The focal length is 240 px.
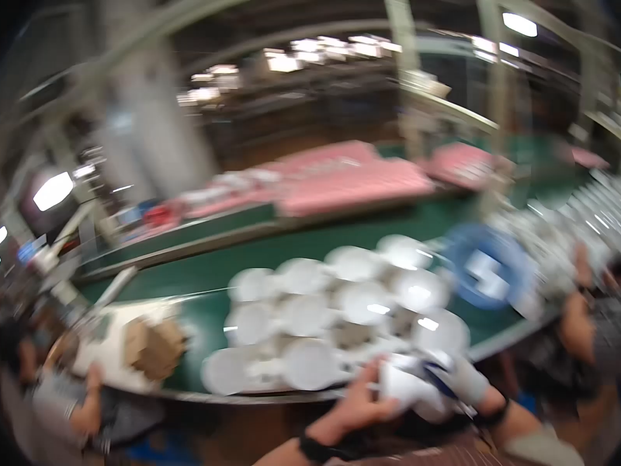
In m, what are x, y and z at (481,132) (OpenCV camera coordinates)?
(0.560, -0.338, 0.588)

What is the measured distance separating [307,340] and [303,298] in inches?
4.36

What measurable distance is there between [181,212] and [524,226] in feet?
5.628

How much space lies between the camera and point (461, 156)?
35.67 inches

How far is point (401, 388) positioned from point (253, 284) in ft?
1.551

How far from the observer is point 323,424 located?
0.291m

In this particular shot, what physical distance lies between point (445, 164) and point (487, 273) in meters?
0.553

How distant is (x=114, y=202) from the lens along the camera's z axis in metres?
1.481

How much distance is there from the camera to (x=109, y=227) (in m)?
1.184

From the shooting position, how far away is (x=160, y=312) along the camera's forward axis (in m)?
0.766

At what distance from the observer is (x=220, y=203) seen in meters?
1.234

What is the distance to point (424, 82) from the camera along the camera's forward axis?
0.845m

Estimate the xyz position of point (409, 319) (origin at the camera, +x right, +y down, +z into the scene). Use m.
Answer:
(0.257, 0.223, 0.555)

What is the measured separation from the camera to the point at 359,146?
133.3cm

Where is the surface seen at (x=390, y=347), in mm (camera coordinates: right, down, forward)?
(187, 269, 496)

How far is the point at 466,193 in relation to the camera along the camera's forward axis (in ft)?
2.800
